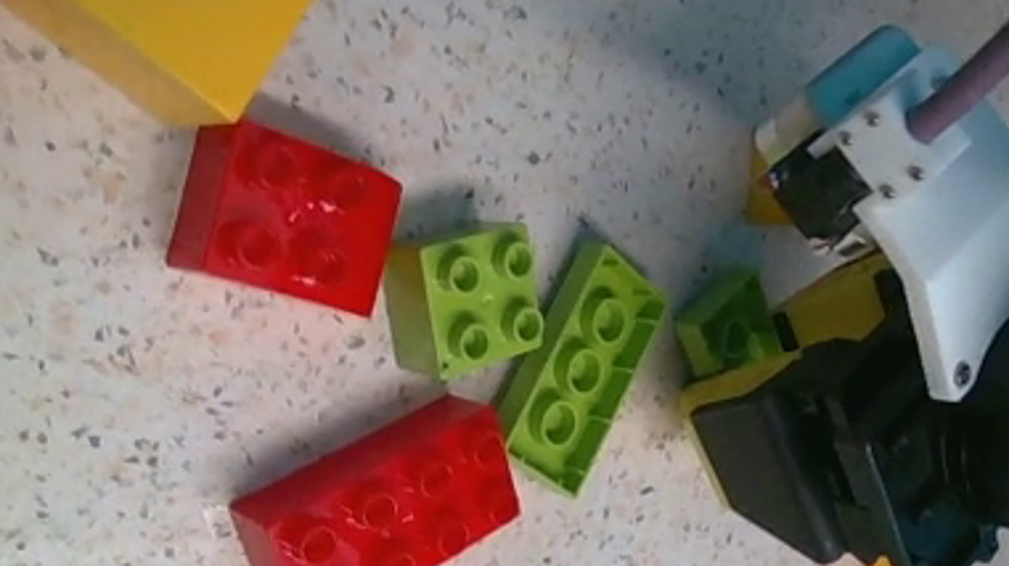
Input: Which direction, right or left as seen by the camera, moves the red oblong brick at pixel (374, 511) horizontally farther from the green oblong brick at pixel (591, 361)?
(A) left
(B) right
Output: (A)
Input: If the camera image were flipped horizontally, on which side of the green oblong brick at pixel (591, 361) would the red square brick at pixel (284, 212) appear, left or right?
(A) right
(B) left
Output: (A)
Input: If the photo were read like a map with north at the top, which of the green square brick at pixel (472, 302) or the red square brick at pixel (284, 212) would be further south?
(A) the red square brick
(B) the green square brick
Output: (B)
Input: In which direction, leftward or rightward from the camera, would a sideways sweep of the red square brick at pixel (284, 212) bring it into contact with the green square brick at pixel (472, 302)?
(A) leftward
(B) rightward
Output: (B)
